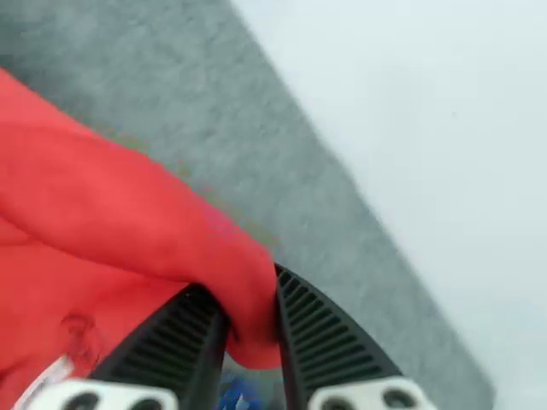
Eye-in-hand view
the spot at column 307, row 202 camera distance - 39cm
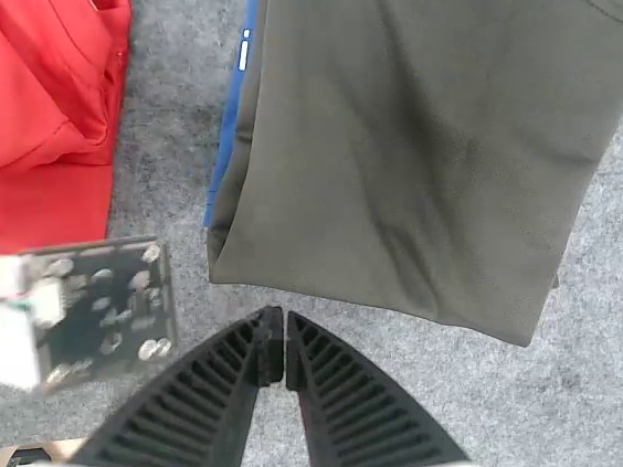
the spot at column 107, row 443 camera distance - 8cm
